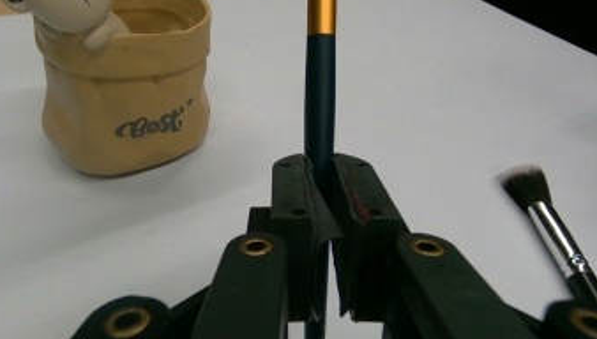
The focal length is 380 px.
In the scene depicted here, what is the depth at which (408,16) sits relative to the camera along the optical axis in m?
0.449

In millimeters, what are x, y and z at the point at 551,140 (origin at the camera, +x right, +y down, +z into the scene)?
(199, -23, 309)

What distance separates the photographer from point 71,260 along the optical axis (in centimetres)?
15.7

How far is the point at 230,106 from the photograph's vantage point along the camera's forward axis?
0.845 feet

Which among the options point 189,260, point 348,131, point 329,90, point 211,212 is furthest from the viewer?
point 348,131

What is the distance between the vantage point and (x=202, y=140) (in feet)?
0.725

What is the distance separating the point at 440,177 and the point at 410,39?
0.685 feet

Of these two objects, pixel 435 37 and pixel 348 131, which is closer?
pixel 348 131

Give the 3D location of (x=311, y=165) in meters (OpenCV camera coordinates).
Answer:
(0.003, -0.001, 0.090)

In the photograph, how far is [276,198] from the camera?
0.072 metres

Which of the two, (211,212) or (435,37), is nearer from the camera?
(211,212)

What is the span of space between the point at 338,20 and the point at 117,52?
0.297 meters

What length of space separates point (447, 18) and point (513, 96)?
0.167 meters

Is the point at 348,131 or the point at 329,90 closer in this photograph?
the point at 329,90

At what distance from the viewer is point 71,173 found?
0.625 feet

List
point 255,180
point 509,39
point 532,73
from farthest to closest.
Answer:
point 509,39
point 532,73
point 255,180

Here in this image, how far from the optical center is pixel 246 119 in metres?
0.250

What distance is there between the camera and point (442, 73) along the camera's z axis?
1.176ft

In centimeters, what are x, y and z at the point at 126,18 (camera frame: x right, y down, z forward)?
(-9.3, -8.1, 20.1)

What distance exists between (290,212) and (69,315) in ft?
0.401

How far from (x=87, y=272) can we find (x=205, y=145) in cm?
9.6

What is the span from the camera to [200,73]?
0.613ft
